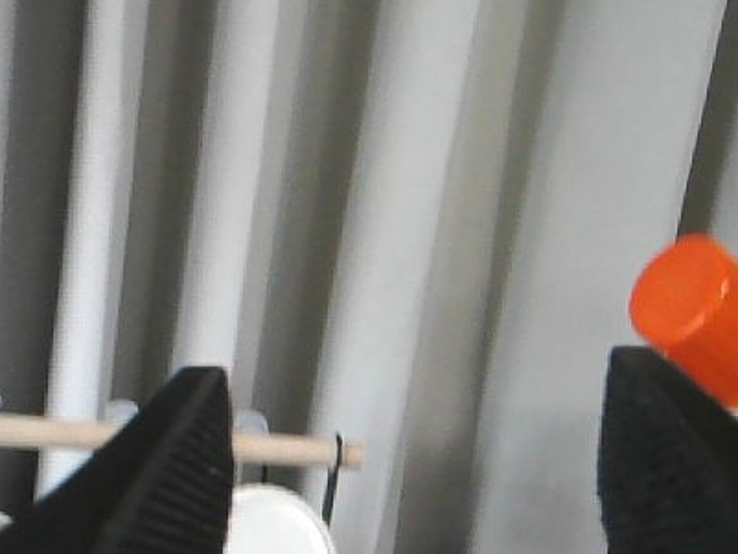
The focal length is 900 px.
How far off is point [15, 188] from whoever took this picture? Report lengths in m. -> The camera is 0.581 m from point [15, 188].
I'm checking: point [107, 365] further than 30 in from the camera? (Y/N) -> N
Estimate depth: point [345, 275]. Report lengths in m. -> 0.627 m, roughly.
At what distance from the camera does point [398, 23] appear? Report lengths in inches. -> 22.1 in.
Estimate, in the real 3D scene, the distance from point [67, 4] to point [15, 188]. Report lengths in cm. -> approx 11.9 cm
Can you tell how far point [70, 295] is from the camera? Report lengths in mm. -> Maybe 597 mm.
